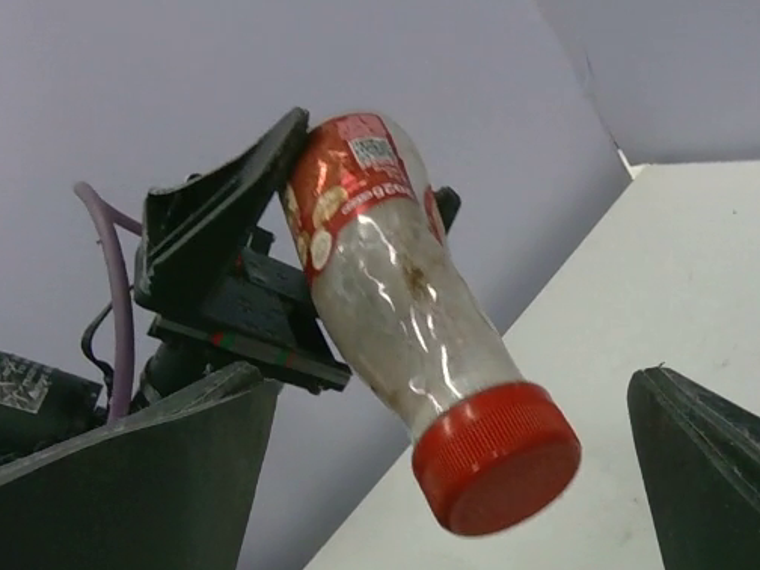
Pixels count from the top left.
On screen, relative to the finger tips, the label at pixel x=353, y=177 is higher.
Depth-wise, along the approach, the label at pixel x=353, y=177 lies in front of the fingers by 78 millimeters.
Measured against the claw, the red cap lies right.
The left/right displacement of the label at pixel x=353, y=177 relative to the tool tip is 31 millimeters to the left.
